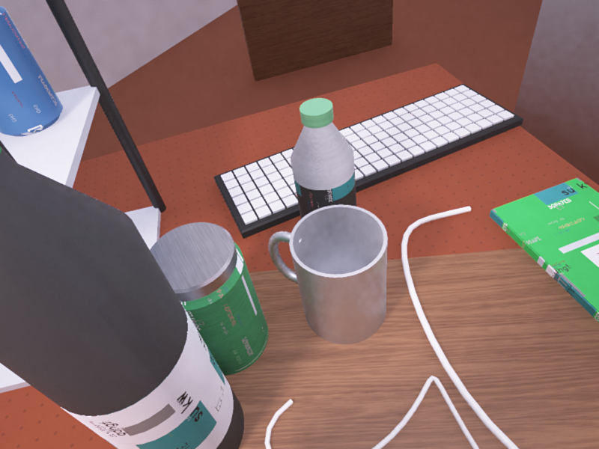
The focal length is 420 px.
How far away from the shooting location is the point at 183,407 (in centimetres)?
26.6

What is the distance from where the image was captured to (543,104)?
2.766 feet

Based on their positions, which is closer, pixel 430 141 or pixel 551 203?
pixel 551 203

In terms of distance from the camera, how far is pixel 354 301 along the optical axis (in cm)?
36.0

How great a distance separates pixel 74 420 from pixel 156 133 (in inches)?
81.36

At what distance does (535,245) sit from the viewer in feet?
1.475

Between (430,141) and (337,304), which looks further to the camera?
(430,141)

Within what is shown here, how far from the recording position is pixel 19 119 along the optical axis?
37.9 cm

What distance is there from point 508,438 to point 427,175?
1.091 ft

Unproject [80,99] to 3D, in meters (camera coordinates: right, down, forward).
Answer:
(-0.226, -0.129, 0.435)

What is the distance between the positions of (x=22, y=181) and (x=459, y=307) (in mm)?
383

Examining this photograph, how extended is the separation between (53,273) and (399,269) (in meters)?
0.359

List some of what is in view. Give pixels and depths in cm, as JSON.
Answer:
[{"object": "keyboard", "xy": [375, 150], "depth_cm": 59.1}, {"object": "bottle", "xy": [322, 160], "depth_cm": 39.3}, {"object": "jar", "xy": [215, 292], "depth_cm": 32.2}, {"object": "mug", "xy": [338, 252], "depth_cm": 43.6}]

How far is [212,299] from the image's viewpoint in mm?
321

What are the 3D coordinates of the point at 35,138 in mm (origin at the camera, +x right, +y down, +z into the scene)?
(-245, -80, 391)

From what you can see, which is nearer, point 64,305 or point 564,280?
point 64,305

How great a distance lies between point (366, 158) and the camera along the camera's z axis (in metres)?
0.582

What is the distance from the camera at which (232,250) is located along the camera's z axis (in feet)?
1.083
